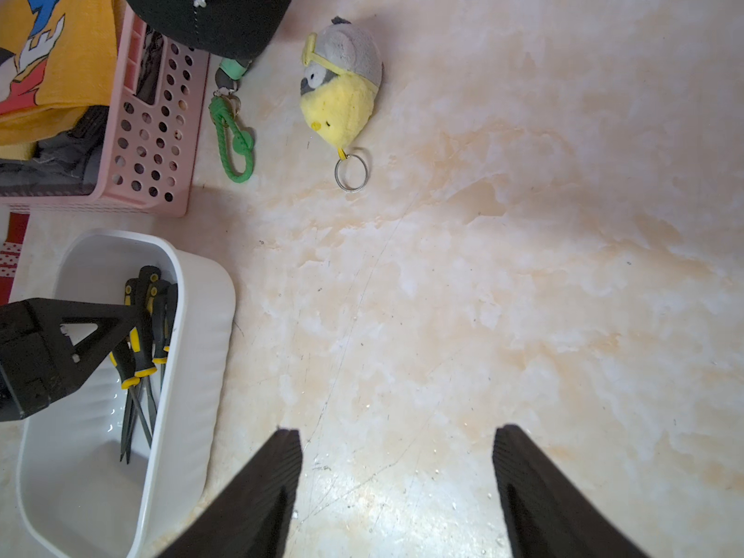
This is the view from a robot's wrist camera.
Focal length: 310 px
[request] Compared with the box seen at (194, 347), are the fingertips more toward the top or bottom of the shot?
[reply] Bottom
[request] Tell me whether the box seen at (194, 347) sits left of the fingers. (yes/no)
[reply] Yes
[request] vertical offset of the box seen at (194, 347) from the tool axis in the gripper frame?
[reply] Down 0.069m
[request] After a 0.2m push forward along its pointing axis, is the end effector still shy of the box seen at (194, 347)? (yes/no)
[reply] No
